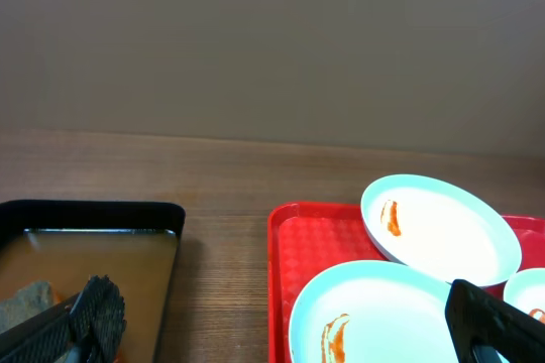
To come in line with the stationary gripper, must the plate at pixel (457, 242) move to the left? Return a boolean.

true

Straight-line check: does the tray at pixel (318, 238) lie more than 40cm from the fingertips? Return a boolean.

false

